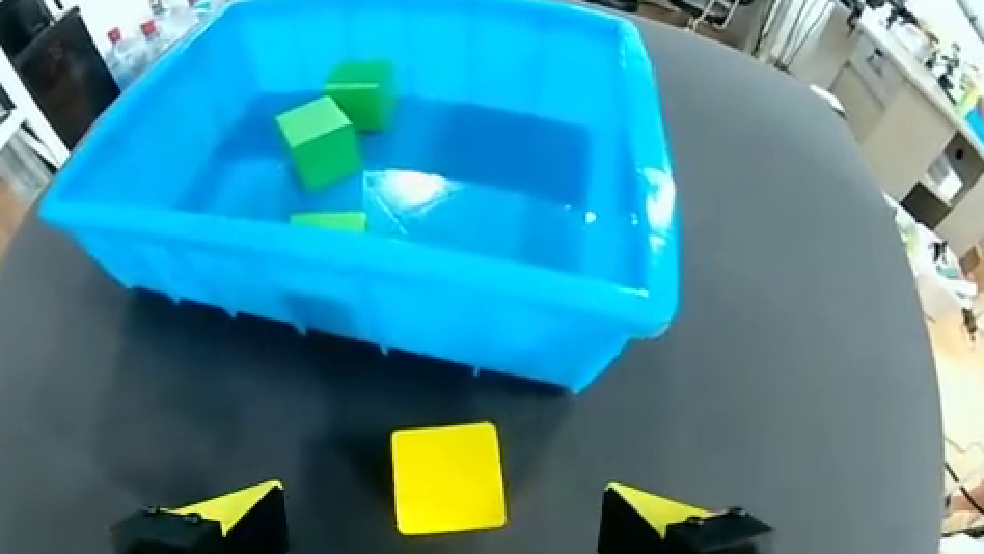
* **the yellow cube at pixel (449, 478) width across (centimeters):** 3.1
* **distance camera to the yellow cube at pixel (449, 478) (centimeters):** 11.7
